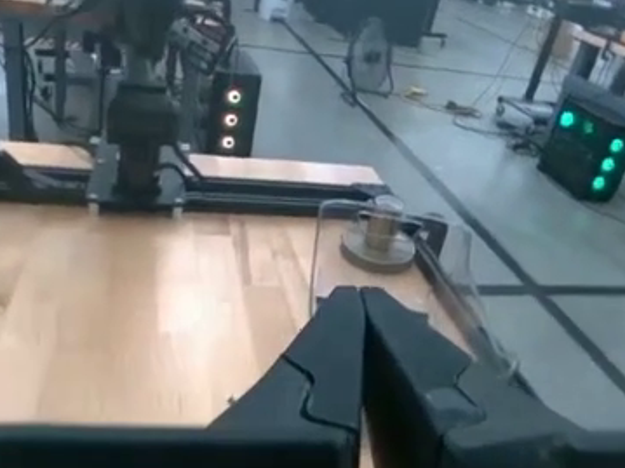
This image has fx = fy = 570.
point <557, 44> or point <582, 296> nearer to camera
Point <582, 296>.

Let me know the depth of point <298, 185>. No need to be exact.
0.9 meters.

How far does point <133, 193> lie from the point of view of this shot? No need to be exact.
0.7 meters.

